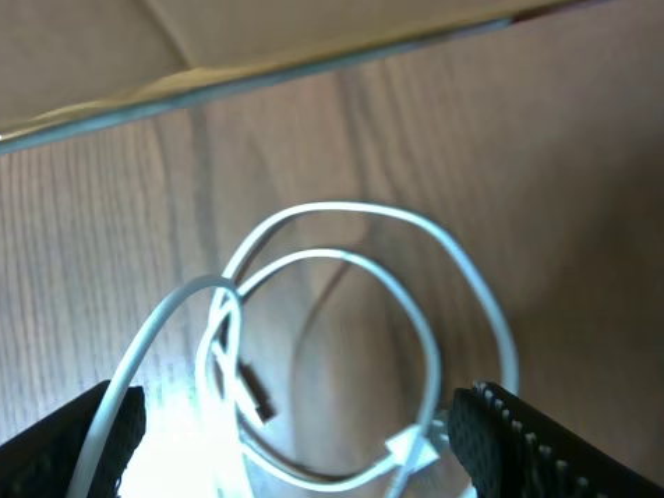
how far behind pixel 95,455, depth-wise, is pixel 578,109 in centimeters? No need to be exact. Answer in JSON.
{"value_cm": 12}
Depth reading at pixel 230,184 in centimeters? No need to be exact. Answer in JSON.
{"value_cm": 20}
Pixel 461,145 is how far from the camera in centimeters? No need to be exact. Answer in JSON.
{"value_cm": 19}
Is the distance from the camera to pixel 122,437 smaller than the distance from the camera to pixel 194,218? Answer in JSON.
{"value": true}
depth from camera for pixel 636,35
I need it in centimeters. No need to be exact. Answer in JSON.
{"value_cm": 20}
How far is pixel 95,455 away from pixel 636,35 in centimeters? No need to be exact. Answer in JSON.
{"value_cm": 24}
